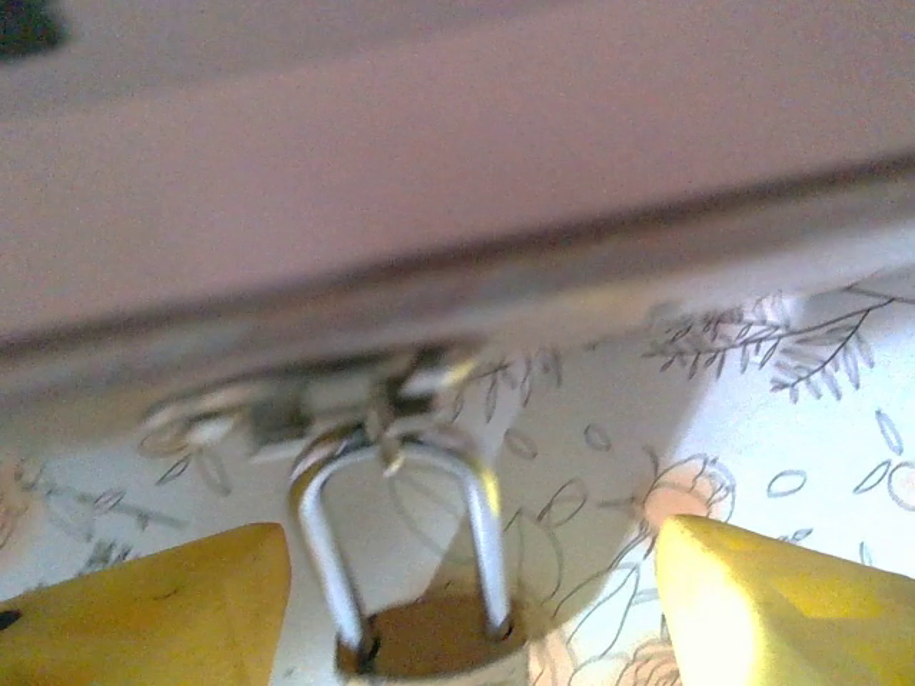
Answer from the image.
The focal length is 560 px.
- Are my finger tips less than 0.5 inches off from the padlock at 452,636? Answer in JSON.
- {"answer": false}
